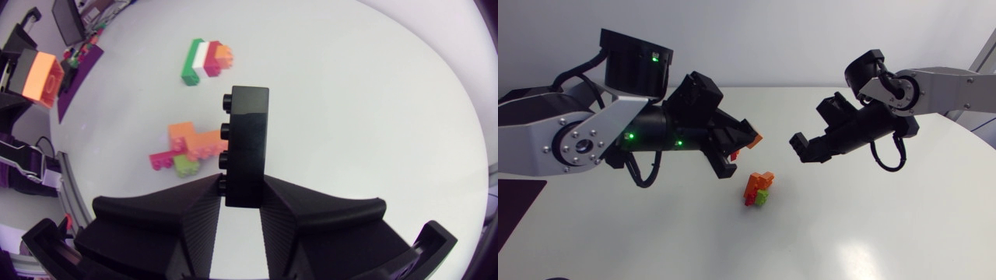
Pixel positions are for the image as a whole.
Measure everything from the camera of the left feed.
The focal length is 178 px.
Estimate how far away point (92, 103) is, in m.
0.373
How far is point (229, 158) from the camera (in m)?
0.103
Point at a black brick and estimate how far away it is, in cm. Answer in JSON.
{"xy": [245, 144], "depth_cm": 10.3}
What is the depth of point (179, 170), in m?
0.209
